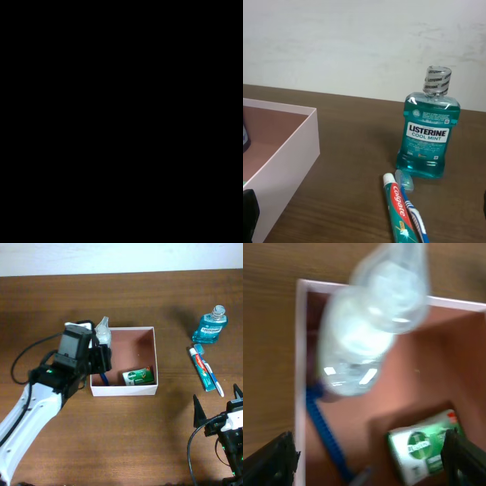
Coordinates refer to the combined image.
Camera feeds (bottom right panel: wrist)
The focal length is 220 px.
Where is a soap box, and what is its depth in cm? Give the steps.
Location: (421, 452)
Opposite edges: (419, 423), (437, 472)
Span in the image = sqrt((437 - 419)**2 + (472 - 423)**2) = 52 px
Actual span ~ 5.3 cm
Distance = focal length * actual span / span in the image = 220 * 5.3 / 52 = 22.4 cm
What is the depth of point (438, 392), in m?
0.288
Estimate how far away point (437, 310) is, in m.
0.218
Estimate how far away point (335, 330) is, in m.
0.129
